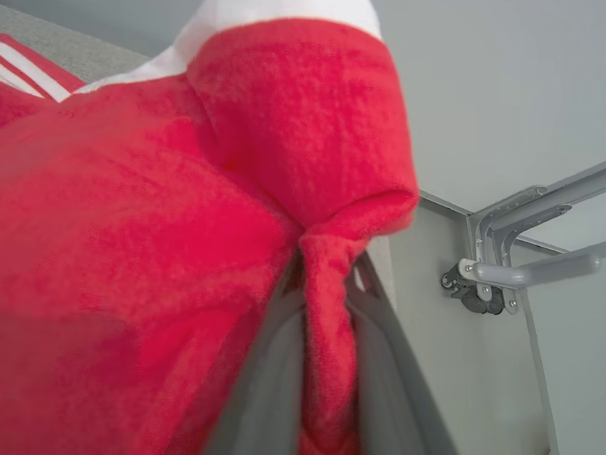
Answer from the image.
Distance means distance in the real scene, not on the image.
Between the spot at pixel x=498, y=27 and the spot at pixel x=47, y=2, the distance is 0.564 m.
The 3D distance between the spot at pixel x=179, y=0 and the spot at pixel x=579, y=11 comes to 0.483 m.
From the look of it, the spot at pixel x=498, y=27 is 0.435 m from the camera.
The Euclidean distance from the spot at pixel x=436, y=187 to the spot at pixel x=519, y=35 measures 0.362 m.
The distance from the camera to the spot at pixel x=579, y=11 comes out to 0.390 m.
From the lens, the spot at pixel x=47, y=2 is about 0.438 m away.
The distance between the lens and the spot at pixel x=500, y=60 is 0.478 m.
Between the spot at pixel x=179, y=0 and the spot at pixel x=436, y=187, the object deeper in the scene is the spot at pixel x=436, y=187.
